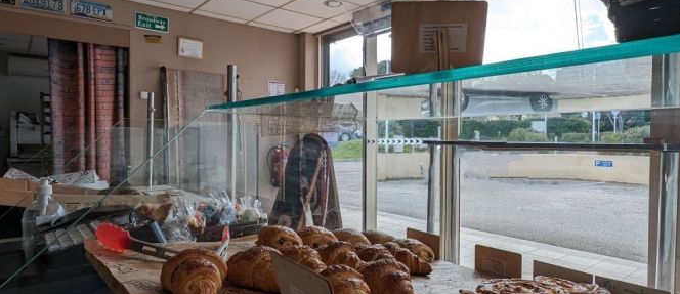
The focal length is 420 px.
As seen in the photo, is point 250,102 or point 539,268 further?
point 250,102

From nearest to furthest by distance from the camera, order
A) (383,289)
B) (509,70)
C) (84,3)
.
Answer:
1. (509,70)
2. (383,289)
3. (84,3)

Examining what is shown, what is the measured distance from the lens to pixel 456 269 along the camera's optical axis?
1.10 metres

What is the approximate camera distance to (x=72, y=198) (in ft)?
5.19

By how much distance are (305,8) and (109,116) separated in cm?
241

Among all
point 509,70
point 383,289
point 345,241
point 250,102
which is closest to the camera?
point 509,70

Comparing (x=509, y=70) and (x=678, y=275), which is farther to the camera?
(x=678, y=275)

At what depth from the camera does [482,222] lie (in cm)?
352

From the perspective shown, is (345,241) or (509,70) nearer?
(509,70)

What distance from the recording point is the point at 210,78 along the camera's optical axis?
205 inches

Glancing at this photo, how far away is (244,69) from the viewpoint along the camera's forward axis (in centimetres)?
540

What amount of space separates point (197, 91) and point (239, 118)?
149 inches

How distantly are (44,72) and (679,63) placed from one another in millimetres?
8641

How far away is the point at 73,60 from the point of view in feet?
14.9

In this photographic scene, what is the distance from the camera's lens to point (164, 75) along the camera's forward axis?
4.90 metres

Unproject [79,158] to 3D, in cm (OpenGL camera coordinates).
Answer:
(-132, -6, -222)

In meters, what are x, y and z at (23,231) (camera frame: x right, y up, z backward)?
(-1.09, -0.29, -1.52)

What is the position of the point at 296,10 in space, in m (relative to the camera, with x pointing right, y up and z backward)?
(-0.47, 1.51, -4.75)

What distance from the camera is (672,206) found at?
2.12 meters

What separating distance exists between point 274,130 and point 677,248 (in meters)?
2.23

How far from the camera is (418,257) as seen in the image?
108 centimetres

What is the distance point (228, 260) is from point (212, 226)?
41cm

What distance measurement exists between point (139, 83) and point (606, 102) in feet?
15.5
